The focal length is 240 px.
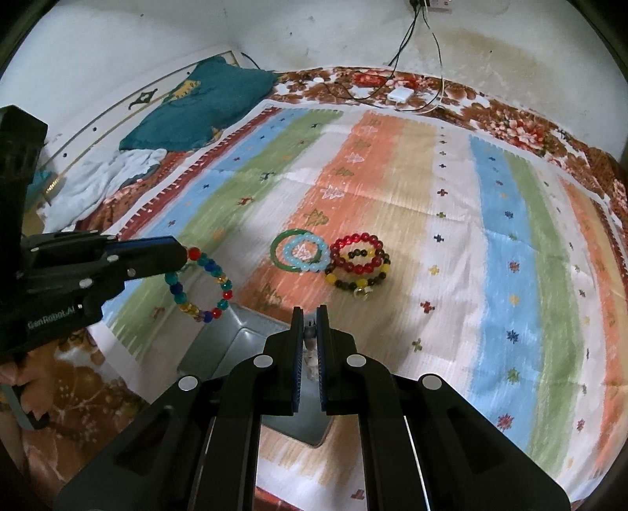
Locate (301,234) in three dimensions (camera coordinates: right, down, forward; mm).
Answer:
(-17, -35, 359)

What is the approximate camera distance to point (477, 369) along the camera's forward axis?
206 millimetres

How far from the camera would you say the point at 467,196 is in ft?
1.236

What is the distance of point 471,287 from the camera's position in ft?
0.889

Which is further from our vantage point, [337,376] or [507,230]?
[507,230]

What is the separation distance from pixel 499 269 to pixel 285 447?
0.362 meters

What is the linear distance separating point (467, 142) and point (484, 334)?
534mm

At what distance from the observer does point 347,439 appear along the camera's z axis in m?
0.185

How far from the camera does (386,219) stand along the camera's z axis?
1.190ft

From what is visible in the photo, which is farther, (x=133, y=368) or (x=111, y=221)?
(x=111, y=221)

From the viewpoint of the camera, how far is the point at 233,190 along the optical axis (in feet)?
1.480

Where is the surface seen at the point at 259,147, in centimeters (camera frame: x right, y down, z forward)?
(-13.4, -27.7, 55.4)

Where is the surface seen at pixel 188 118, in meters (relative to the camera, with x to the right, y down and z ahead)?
(-0.401, -0.448, 0.606)

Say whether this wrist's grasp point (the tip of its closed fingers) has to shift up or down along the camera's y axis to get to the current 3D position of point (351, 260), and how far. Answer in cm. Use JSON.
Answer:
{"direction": "up", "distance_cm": 3.3}

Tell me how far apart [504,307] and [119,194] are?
862 millimetres

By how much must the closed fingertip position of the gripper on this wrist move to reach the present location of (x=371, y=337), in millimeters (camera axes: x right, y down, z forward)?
(64, 53, 125)

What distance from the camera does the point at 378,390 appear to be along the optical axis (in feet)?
0.208

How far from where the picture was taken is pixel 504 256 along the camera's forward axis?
292mm

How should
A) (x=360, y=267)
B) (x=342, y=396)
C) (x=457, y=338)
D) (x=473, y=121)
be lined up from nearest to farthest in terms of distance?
(x=342, y=396) < (x=457, y=338) < (x=360, y=267) < (x=473, y=121)

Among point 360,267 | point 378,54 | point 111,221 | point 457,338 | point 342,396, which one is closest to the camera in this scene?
point 342,396

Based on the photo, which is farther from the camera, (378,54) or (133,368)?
(378,54)

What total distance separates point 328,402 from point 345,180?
0.415m

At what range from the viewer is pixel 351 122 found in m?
0.587

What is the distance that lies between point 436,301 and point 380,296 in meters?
0.074

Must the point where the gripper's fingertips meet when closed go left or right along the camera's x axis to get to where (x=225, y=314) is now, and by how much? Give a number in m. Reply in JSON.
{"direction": "left", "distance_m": 0.090}

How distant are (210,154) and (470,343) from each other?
69.0cm

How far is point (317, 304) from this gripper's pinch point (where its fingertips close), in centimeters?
16.0
